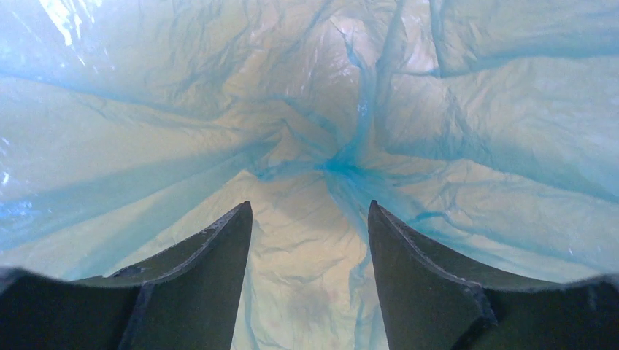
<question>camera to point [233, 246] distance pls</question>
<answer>114 millimeters from the camera.</answer>
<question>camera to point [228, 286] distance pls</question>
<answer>It's roughly 109 millimeters from the lens.</answer>
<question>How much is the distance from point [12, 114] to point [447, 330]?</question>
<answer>Straight line: 391 millimeters.</answer>
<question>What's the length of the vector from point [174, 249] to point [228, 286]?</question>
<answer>I'd say 27 millimeters.</answer>
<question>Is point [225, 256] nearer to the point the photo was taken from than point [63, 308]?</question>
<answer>no</answer>
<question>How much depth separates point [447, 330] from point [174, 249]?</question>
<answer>Estimated 26 millimeters.</answer>
